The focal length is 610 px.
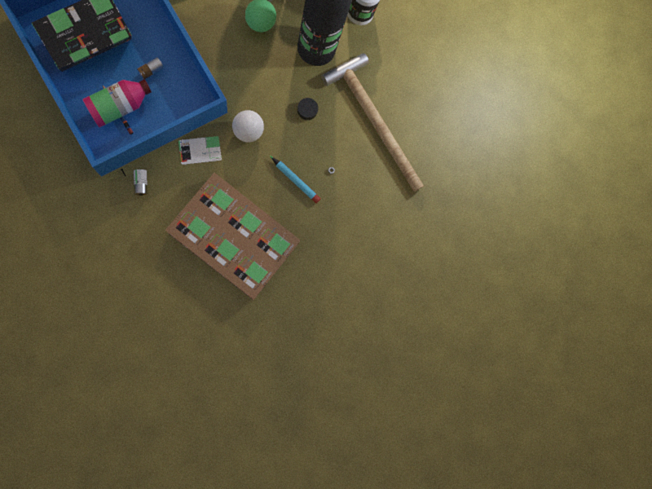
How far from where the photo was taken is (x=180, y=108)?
4.321ft

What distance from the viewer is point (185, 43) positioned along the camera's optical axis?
1.304m

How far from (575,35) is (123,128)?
1.081 metres

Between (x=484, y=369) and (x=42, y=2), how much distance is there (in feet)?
4.050

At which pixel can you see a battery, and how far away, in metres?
[140,182], 1.261 metres

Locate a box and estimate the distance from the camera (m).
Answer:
(81, 32), 1.238 m

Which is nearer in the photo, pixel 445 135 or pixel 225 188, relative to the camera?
pixel 225 188

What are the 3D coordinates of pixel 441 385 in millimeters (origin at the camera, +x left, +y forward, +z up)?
(-248, 1307, -304)

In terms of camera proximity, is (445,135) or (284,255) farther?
(445,135)

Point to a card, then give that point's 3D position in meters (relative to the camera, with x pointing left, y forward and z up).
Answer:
(200,150), at (0.271, 1.312, 0.203)

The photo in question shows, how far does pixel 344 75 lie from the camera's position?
4.460ft

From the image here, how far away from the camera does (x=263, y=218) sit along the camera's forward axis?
127.3cm

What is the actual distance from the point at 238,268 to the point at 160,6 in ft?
2.001

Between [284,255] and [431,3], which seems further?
[431,3]

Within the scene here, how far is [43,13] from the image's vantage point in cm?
130.8

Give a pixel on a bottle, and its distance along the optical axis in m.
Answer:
(116,100), 1.239 m

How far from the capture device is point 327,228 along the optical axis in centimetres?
132.4

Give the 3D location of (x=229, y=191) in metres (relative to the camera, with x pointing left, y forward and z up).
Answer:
(0.202, 1.272, 0.110)

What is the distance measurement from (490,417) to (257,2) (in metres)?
1.024

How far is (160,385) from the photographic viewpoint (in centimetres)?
123.3

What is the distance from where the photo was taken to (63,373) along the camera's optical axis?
1213 mm
